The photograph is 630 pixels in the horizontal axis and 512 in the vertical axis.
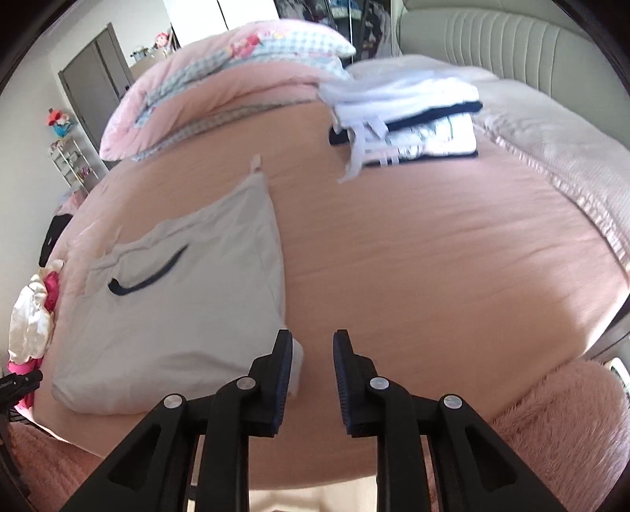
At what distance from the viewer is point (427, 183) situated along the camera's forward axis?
0.863 ft

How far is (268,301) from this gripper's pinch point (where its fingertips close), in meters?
0.07

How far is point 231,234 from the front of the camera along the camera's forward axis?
258 millimetres

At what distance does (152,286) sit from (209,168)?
0.35 meters

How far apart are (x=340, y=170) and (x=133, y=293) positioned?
32.6 centimetres

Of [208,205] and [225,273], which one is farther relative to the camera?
[208,205]

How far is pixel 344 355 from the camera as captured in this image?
94mm

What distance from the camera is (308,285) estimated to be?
8.30 inches

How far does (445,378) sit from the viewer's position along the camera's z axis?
5.24 inches

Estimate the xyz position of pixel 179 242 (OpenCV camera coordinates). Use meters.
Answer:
(-0.187, -0.045, 0.297)

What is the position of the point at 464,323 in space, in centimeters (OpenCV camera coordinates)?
(10.9, 3.5, 15.1)

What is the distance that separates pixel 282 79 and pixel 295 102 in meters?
0.10

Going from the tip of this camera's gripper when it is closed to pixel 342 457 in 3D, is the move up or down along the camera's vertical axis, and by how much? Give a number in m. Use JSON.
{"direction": "down", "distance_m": 0.078}

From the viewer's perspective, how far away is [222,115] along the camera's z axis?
653 mm

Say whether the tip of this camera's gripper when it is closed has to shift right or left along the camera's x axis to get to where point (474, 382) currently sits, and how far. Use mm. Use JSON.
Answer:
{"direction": "right", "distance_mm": 104}

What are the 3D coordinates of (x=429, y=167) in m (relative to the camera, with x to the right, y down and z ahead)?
(0.155, -0.145, 0.281)

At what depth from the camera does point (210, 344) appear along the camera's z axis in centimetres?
17.9

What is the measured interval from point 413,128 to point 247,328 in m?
0.28

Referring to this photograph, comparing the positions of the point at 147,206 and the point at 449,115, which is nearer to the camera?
the point at 449,115

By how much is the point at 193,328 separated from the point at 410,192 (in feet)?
0.88

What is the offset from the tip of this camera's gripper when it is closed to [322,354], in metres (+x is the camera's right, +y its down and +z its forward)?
(0.004, 0.020, 0.039)

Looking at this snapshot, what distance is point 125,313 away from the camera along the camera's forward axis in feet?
0.75

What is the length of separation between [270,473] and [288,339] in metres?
0.11

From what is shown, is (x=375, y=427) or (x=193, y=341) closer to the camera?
(x=375, y=427)

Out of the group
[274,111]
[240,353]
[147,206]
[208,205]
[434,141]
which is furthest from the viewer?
[274,111]

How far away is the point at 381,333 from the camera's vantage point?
6.54 inches

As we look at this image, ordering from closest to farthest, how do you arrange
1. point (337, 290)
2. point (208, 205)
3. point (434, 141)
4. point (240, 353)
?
point (240, 353) < point (337, 290) < point (434, 141) < point (208, 205)
